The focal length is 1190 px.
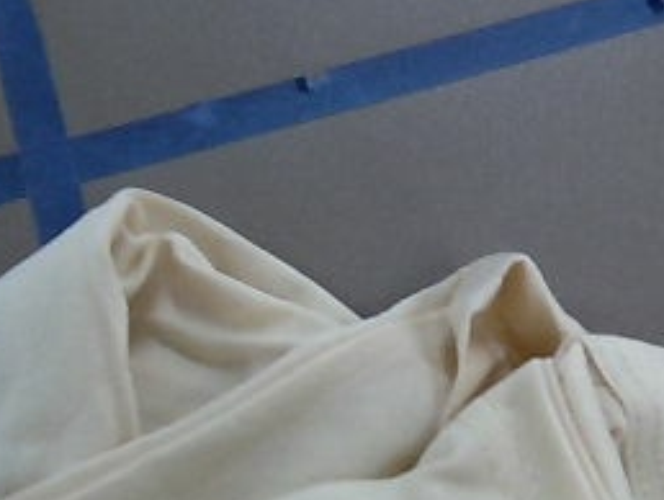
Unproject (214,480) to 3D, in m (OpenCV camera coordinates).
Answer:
(-0.020, 0.040, 0.210)

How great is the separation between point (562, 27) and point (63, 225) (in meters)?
0.108

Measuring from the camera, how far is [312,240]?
234 mm

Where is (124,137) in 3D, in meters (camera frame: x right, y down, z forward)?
(-0.041, -0.022, 0.244)

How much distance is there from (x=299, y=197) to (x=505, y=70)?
0.050 meters

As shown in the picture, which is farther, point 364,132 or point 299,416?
point 364,132

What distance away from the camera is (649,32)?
244 mm

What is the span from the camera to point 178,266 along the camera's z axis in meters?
0.224

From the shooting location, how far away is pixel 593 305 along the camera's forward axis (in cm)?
22.5

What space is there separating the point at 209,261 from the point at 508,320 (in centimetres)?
5.7

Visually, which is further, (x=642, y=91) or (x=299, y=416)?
(x=642, y=91)

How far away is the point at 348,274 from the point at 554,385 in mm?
49

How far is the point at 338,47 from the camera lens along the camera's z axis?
24.7 centimetres

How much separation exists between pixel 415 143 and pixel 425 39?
0.023 metres

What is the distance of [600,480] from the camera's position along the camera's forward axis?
19.6 cm

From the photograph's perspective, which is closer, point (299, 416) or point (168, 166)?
point (299, 416)

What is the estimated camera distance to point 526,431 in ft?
0.655

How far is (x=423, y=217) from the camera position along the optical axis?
23.4cm

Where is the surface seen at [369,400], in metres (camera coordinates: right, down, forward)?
(0.007, 0.027, 0.211)

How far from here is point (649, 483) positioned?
0.200 metres
